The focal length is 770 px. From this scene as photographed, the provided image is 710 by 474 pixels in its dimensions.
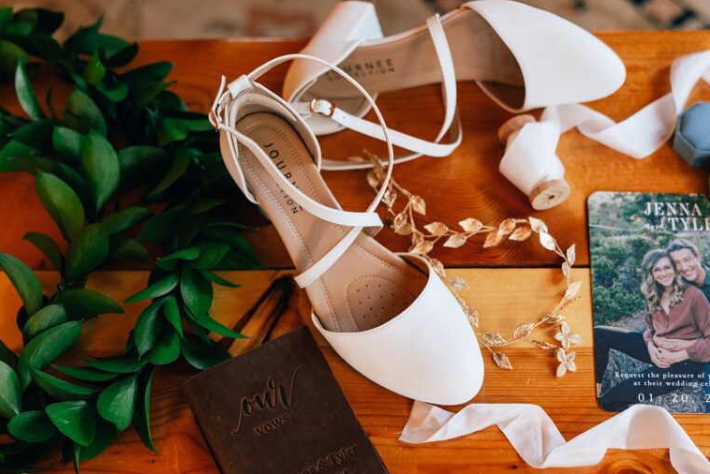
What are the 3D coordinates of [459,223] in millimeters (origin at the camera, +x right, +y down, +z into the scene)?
(113, -15, 834)

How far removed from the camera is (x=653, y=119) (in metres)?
0.85

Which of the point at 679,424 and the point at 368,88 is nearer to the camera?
the point at 679,424

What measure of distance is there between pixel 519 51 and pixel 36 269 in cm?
57

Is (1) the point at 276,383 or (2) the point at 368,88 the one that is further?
(2) the point at 368,88

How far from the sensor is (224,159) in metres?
0.78

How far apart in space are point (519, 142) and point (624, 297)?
19 cm

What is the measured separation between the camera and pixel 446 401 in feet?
2.46

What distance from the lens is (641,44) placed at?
35.2 inches

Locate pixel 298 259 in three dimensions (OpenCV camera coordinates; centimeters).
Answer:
(-6, 2, 82)

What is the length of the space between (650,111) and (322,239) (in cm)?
39

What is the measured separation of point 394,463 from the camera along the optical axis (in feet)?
2.46

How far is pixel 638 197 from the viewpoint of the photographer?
82 centimetres

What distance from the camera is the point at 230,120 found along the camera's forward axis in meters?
0.78

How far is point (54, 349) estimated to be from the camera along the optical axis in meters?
0.77

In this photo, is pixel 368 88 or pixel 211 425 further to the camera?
pixel 368 88

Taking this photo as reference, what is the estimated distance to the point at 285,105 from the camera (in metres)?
0.77

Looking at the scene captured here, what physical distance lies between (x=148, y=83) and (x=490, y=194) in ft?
1.34

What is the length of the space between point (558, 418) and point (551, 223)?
0.67 ft

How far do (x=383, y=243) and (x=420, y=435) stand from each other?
0.21 metres

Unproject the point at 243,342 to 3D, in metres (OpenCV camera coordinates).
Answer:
(-0.12, 0.11, 0.81)
